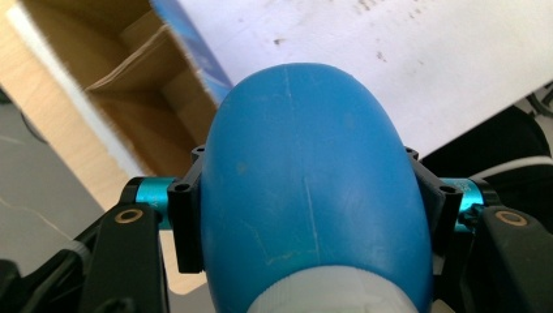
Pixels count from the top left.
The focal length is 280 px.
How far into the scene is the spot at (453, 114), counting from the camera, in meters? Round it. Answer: Roughly 0.41 m.
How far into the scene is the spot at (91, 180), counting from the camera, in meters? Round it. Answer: Roughly 0.46 m.
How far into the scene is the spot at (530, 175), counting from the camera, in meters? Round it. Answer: Roughly 0.49 m.
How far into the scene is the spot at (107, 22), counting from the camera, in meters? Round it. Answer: Roughly 0.37 m.
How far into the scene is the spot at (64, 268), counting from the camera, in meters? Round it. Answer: Roughly 0.07 m.
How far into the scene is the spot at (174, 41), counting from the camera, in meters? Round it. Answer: Roughly 0.27 m.
